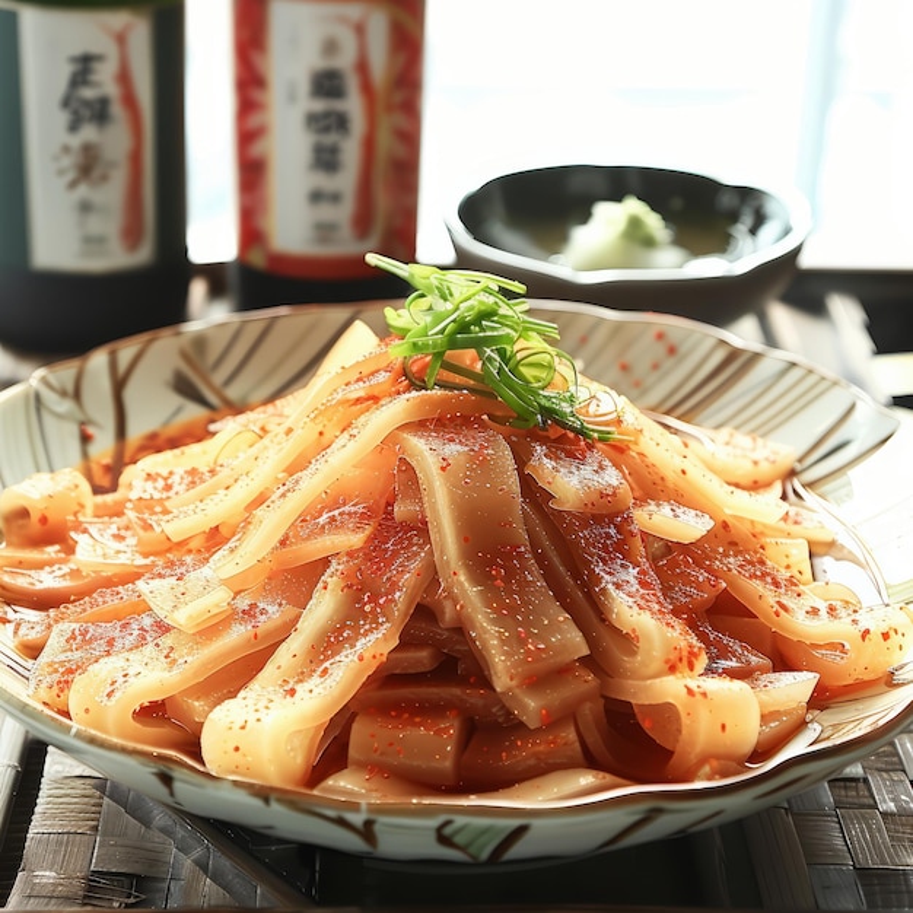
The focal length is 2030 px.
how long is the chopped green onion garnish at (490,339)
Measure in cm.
I'd guess 6.4 cm.

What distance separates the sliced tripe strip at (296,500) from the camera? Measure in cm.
Somewhere near 40.9 cm.

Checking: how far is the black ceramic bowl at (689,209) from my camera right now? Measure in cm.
68.6 cm from the camera.

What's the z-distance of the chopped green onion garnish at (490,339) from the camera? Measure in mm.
About 424 mm from the camera.

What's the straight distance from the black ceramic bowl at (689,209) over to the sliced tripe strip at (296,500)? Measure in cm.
Straight line: 31.2 cm.

